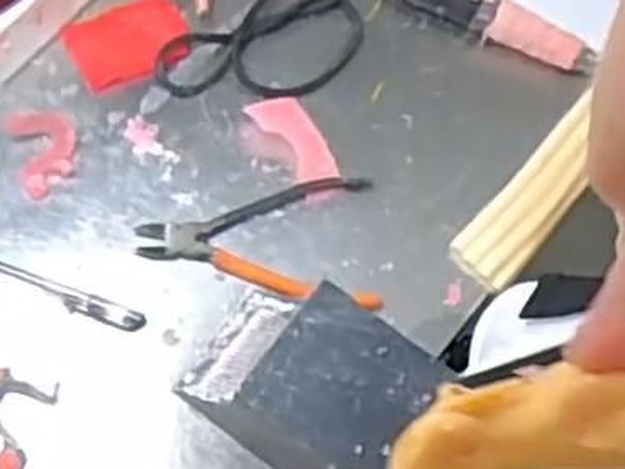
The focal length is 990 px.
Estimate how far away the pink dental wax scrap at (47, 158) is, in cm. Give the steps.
Opposite edges: (40, 110), (40, 200)
True size parallel to the image plane ~ 5.7 cm
Size in pixels = 200 - 110 = 90 px
Distance = focal length * true size / size in pixels = 990 * 5.7 / 90 = 62.7 cm
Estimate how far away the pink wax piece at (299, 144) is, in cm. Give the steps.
Opposite edges: (265, 99), (326, 177)
True size parallel to the image plane ~ 6.3 cm
Size in pixels = sqrt((326 - 265)**2 + (177 - 99)**2) = 99 px
Distance = focal length * true size / size in pixels = 990 * 6.3 / 99 = 63.0 cm
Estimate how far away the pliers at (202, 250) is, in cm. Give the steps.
Opposite edges: (135, 228), (381, 306)
True size parallel to the image plane ~ 16.1 cm
Size in pixels = sqrt((381 - 135)**2 + (306 - 228)**2) = 258 px
Distance = focal length * true size / size in pixels = 990 * 16.1 / 258 = 61.8 cm
